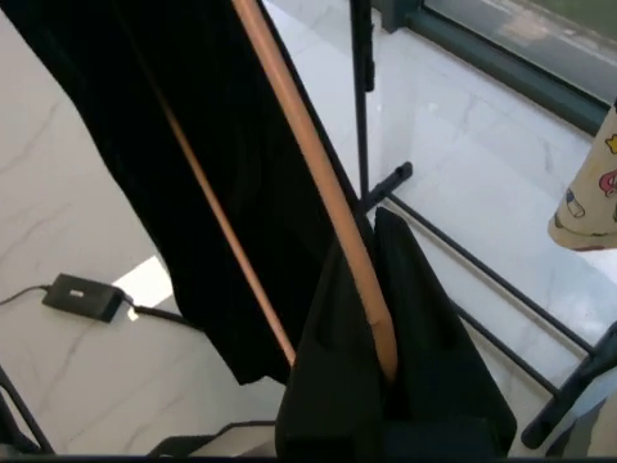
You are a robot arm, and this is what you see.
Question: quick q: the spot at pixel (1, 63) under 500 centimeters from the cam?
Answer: Yes.

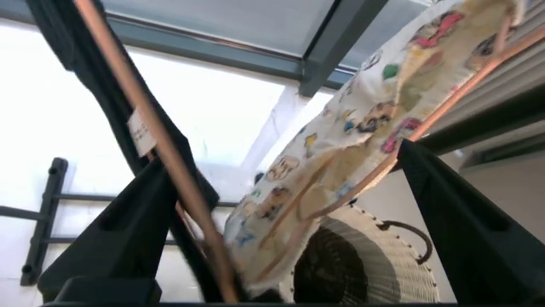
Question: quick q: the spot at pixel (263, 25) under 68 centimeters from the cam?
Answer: No.

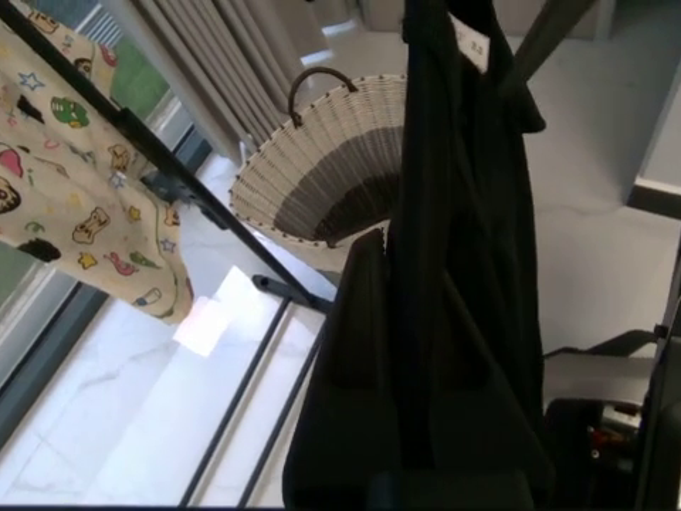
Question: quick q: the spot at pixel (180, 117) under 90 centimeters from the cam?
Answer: No.

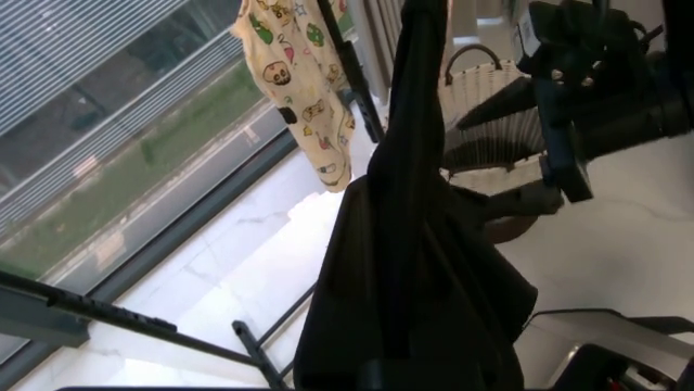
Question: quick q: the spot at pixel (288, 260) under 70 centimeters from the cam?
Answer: No.

